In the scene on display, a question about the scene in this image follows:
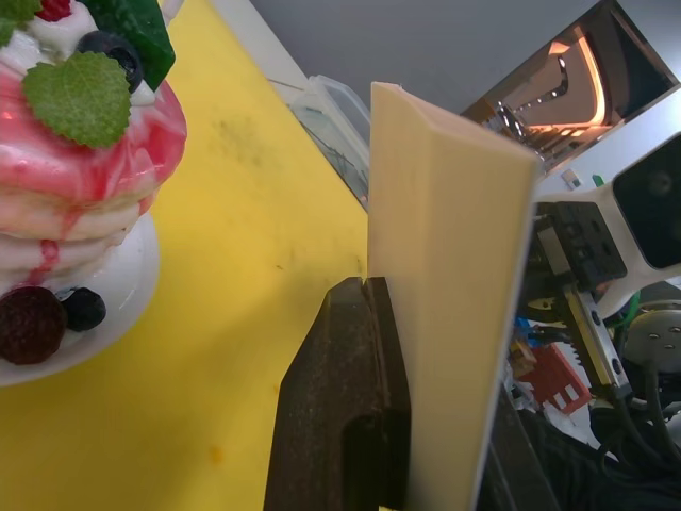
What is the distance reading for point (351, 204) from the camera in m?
0.374

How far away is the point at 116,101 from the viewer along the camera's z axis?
8.5 cm

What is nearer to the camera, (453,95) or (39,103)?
(39,103)

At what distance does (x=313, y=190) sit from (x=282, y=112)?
0.089 m

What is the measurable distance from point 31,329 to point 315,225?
0.670 feet

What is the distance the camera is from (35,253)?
0.101 metres

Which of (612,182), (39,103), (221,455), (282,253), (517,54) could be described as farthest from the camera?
(517,54)

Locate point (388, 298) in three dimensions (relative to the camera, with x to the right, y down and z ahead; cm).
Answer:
(0.8, 0.7, 7.3)

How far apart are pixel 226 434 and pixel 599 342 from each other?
0.146 metres

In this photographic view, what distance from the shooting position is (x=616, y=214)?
0.569 ft

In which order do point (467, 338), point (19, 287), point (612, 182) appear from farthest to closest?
point (612, 182) > point (19, 287) > point (467, 338)

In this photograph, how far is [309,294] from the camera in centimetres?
24.0

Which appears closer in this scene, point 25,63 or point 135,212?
point 25,63

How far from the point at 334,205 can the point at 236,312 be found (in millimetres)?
173

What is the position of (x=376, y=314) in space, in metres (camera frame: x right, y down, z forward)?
(0.005, 0.009, 0.069)

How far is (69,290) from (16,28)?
6.7cm

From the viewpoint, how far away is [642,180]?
0.163 metres

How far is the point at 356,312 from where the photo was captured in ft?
0.229

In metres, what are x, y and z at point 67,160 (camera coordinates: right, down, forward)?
(-0.056, -0.020, 0.085)

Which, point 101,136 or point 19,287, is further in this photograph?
point 19,287

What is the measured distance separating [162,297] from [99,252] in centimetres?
4.2

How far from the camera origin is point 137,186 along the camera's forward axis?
10.4cm

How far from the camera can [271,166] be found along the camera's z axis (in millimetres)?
290
